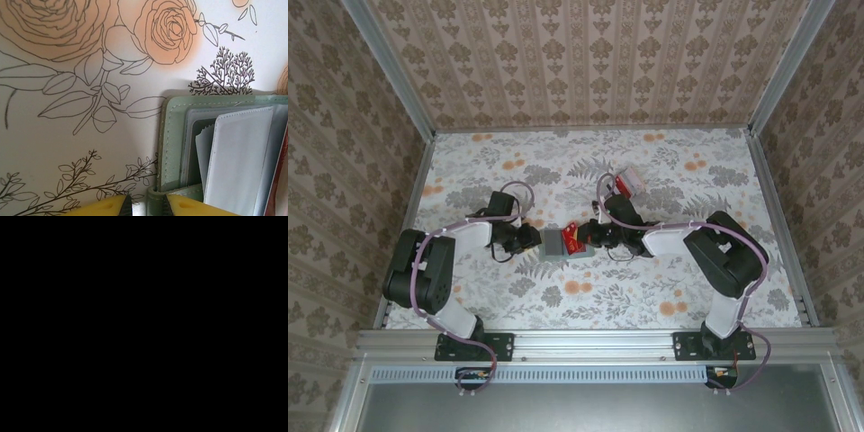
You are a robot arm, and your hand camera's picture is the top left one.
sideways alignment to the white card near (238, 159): right by 5 cm
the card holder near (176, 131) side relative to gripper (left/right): right
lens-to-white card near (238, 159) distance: 10 cm
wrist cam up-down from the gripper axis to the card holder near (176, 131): up by 3 cm
